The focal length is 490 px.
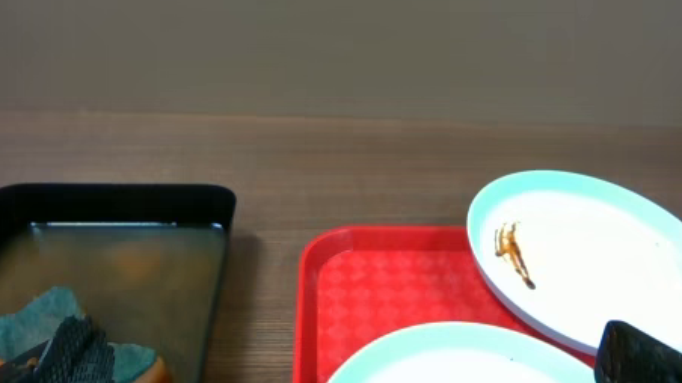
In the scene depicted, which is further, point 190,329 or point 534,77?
point 534,77

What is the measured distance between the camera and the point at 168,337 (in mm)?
306

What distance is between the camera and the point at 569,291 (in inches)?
13.88

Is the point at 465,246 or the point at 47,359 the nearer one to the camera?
the point at 47,359

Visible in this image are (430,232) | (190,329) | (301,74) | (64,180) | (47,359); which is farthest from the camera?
(301,74)

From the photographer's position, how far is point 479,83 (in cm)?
58.9

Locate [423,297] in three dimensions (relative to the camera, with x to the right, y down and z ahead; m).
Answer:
(0.058, 0.074, 0.345)

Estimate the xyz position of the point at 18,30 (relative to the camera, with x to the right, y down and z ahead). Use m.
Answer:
(-0.358, -0.179, 0.544)

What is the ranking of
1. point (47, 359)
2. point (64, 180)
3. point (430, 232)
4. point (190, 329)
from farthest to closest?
point (64, 180) → point (430, 232) → point (190, 329) → point (47, 359)

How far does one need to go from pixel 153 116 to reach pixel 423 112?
33.0cm

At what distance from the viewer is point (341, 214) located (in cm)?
43.5

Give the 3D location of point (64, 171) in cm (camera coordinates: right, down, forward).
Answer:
(-26.9, -2.0, 48.0)

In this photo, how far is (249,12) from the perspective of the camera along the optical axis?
0.539 metres

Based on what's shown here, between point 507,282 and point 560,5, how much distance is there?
360mm

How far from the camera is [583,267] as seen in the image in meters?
0.375

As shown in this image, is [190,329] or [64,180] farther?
[64,180]

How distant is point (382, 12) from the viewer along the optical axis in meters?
0.541

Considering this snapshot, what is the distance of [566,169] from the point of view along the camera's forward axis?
51.9cm

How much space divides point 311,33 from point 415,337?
379mm

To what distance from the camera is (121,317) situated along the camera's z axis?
318 millimetres

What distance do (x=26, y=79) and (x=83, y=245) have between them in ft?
1.029

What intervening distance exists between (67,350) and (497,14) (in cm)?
55.9

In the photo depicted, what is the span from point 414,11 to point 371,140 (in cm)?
15.3
